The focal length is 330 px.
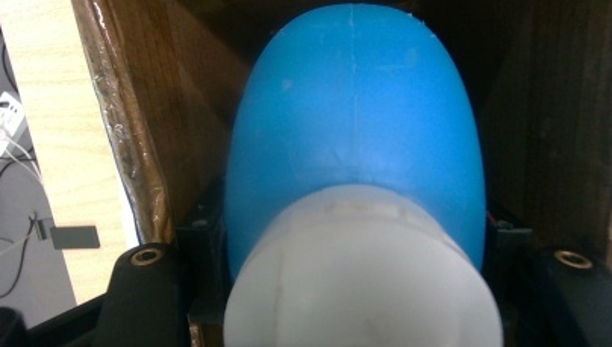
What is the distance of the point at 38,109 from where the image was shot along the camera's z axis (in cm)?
27.0

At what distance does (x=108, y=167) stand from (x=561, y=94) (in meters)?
0.300

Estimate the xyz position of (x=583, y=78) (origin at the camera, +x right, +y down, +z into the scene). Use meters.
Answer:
(0.056, -0.019, 0.066)

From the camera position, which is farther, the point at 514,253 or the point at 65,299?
the point at 65,299

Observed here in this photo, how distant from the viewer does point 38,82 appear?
264 mm

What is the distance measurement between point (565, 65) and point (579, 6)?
1.1 centimetres

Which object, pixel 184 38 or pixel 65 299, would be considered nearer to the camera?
pixel 184 38

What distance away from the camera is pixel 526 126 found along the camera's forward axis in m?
0.088

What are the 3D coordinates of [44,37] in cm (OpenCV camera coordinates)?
(-20.5, -10.7, 25.4)

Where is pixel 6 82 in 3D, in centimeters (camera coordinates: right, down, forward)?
(-87.8, -26.7, 95.5)

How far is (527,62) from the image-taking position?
0.281ft

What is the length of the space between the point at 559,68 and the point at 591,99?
12mm

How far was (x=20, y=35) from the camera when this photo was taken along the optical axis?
0.257 m

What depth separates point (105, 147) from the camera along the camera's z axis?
26.9cm

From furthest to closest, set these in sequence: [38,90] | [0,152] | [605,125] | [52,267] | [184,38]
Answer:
[52,267] → [0,152] → [38,90] → [184,38] → [605,125]

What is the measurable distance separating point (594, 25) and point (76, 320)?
0.388 feet

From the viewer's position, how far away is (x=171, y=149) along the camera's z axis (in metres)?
0.071

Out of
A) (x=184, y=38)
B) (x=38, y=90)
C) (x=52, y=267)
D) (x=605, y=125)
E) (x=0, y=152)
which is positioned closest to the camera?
(x=605, y=125)

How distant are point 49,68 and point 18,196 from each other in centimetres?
107.6

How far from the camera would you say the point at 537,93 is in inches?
3.25

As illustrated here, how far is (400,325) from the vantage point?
0.167 ft
